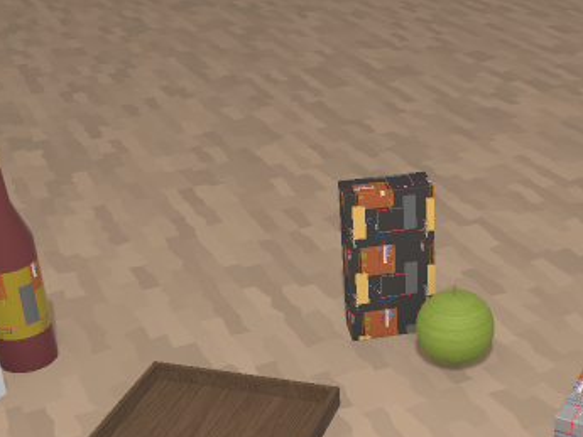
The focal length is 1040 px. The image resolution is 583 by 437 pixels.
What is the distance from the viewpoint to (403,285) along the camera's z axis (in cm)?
107.3

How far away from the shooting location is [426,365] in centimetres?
104.1

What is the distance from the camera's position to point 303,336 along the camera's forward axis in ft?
3.643

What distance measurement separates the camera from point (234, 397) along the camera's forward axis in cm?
101.3

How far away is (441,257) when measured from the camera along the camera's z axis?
1.251 m

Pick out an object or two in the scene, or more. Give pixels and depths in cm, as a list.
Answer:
- bottle (7, 270): 104.1 cm

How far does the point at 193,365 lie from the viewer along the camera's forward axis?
107.7 centimetres

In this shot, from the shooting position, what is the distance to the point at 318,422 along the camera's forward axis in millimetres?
935
